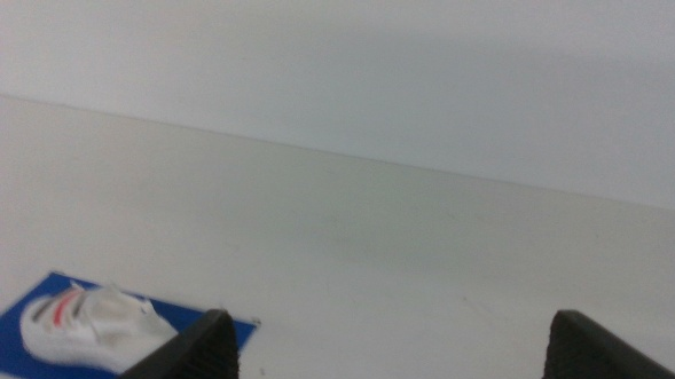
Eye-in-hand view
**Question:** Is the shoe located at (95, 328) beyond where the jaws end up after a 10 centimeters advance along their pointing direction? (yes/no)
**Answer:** Yes

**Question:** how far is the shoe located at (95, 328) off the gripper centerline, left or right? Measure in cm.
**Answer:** 19.4 centimeters left

